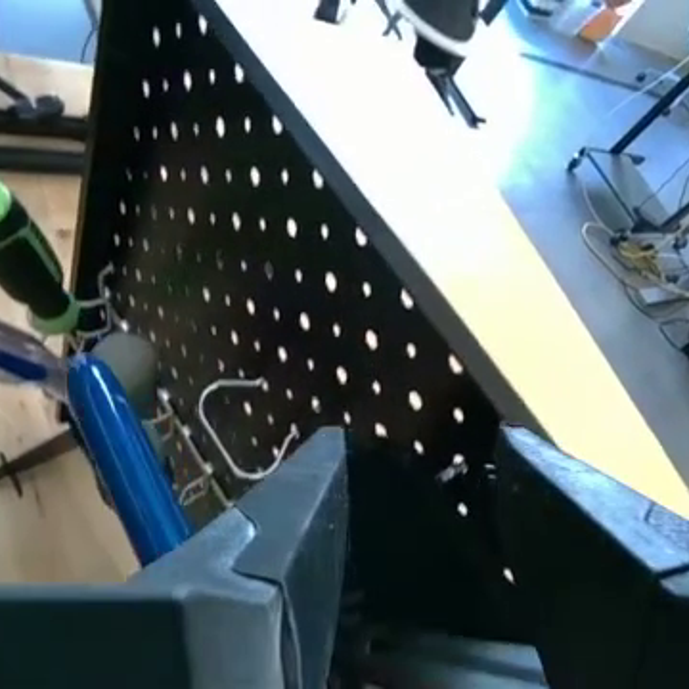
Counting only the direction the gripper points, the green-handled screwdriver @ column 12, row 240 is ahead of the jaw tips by 15.5 cm.
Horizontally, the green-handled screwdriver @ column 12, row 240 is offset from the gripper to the left.
